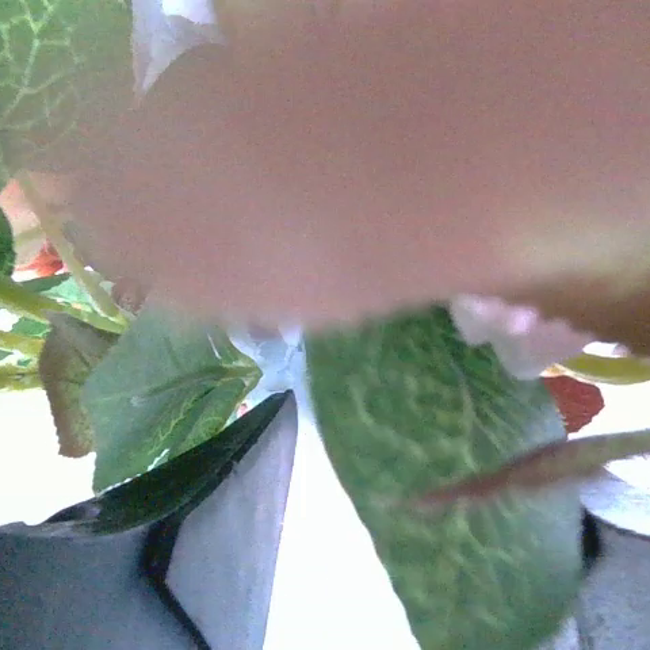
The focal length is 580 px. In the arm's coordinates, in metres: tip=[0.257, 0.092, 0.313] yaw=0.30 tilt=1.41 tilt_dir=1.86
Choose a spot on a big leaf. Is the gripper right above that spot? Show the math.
Big leaf: pixel (447, 402)
Where the gripper would land: (376, 404)
Gap right in the picture ≈ 0.006 m
Gap up in the picture ≈ -0.028 m
Picture right, in the arm's axes = (cos(yaw), sin(yaw)) = (cos(0.30), sin(0.30)) = (0.955, 0.296)
Picture up, in the arm's axes = (-sin(yaw), cos(yaw)) = (-0.296, 0.955)
Move = gap right × picture right + gap up × picture up = 0.006 × (0.955, 0.296) + (-0.028) × (-0.296, 0.955) = (0.014, -0.025) m
Goal = tip + move = (0.257, 0.092) + (0.014, -0.025) = (0.271, 0.067) m
Distance to move = √(0.014² + (-0.025)²) = 0.029 m
Lined up (within 0.02 m)? 0.029 ≥ 0.02, so no
